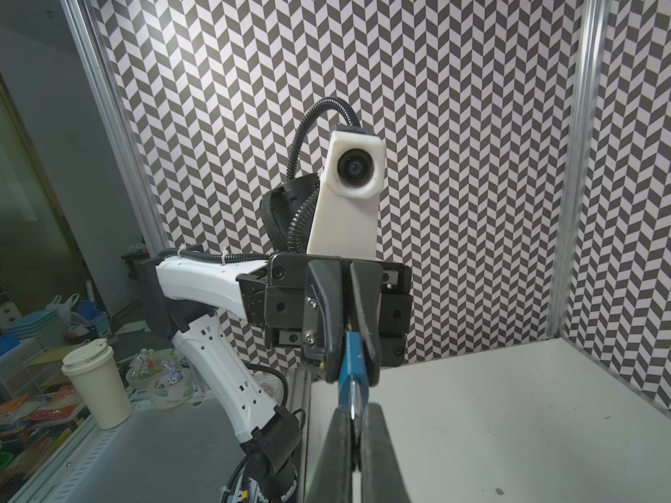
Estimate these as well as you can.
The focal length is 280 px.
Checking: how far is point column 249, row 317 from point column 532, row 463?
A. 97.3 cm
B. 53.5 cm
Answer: B. 53.5 cm
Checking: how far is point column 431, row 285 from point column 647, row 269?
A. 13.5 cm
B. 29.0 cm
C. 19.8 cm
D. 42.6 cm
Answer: D. 42.6 cm
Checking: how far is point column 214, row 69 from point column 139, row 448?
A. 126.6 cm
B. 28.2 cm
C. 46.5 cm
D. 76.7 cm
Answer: D. 76.7 cm
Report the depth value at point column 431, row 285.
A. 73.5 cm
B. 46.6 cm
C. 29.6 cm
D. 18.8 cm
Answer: A. 73.5 cm
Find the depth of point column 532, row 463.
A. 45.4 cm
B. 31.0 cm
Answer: A. 45.4 cm
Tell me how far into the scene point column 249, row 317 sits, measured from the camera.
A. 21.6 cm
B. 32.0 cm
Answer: B. 32.0 cm
